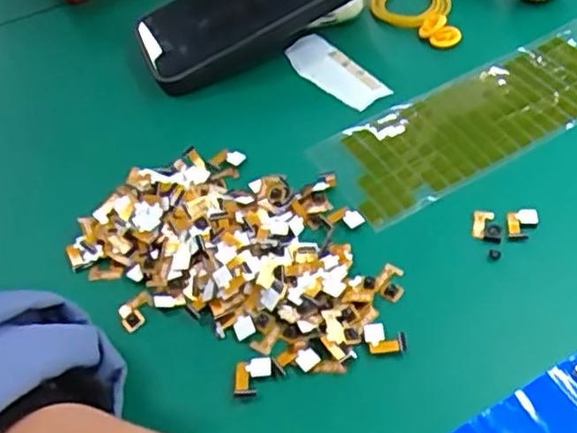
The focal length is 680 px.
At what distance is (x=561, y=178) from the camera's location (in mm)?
342

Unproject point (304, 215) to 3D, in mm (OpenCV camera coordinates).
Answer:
(8, -1, 350)

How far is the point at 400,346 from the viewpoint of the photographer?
0.29 metres

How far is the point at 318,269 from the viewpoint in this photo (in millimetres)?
321

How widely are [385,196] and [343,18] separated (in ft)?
0.53

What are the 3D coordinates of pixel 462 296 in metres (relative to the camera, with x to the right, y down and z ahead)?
(0.080, 0.037, 0.309)

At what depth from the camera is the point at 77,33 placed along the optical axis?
503mm

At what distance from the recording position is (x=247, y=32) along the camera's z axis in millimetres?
426

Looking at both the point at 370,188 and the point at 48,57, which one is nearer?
the point at 370,188

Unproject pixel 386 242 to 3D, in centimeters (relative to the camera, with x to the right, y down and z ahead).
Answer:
(4.8, 1.3, 33.4)

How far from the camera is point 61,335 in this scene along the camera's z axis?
243 millimetres

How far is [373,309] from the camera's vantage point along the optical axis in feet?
1.02

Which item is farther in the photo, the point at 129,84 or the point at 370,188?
the point at 129,84

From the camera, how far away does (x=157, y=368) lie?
1.005ft

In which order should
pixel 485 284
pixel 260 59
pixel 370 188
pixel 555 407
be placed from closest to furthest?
1. pixel 555 407
2. pixel 485 284
3. pixel 370 188
4. pixel 260 59

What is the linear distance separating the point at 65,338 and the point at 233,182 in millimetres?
153

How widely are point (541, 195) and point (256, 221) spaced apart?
0.14 metres

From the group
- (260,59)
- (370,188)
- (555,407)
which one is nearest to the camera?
(555,407)

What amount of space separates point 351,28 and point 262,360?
26.2 centimetres

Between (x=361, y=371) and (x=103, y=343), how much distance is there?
0.11m

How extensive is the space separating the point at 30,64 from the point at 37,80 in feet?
0.04

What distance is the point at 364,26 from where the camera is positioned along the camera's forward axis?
46.9 cm
